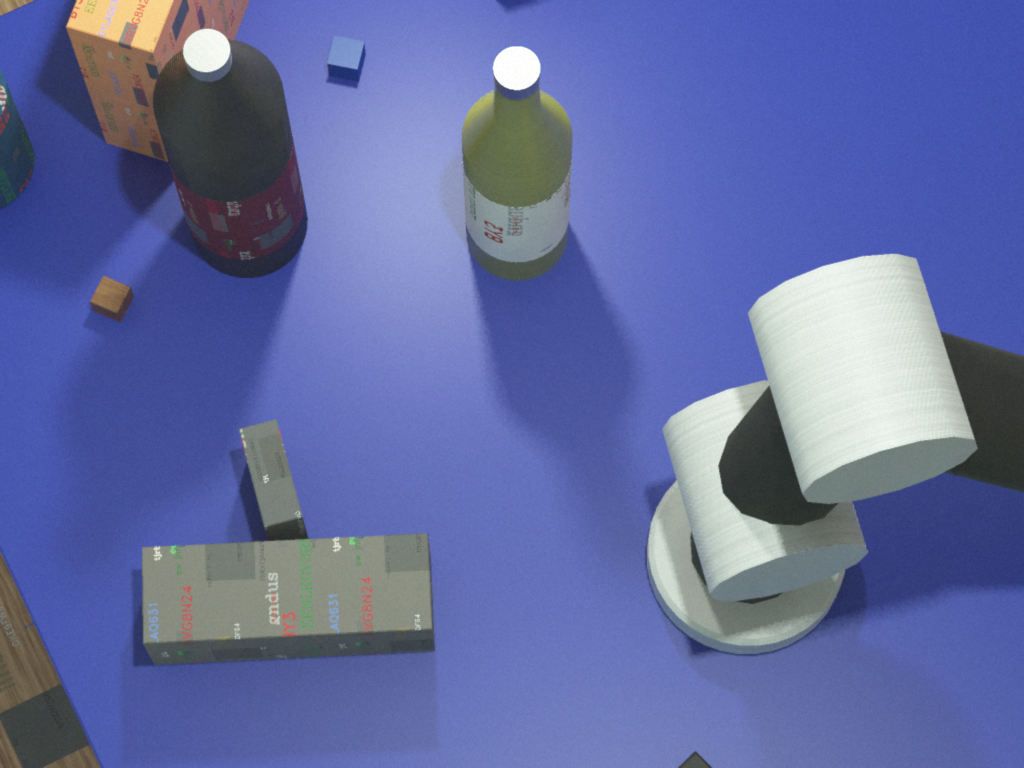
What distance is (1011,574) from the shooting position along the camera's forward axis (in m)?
2.123

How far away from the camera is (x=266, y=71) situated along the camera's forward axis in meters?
1.973

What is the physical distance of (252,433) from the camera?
207.9 centimetres

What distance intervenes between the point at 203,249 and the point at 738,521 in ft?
1.618

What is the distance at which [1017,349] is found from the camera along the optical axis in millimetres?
2174

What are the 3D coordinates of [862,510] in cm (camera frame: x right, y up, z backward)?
(25.2, -9.1, -213.7)

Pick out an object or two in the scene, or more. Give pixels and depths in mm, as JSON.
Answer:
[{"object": "bottle", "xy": [517, 172], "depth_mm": 2003}]

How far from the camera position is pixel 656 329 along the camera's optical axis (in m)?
2.180

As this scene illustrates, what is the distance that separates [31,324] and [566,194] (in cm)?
41.3

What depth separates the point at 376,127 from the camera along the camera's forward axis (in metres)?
2.229

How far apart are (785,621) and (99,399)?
0.523 m

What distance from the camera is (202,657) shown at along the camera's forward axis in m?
2.088

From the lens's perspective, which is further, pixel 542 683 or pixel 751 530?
pixel 542 683

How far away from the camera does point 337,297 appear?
2.188 m

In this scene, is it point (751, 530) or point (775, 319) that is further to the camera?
point (751, 530)

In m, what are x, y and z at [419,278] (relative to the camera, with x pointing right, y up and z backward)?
(-0.068, 0.078, -2.192)

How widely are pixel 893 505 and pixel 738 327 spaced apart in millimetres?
174

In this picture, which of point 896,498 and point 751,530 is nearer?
point 751,530
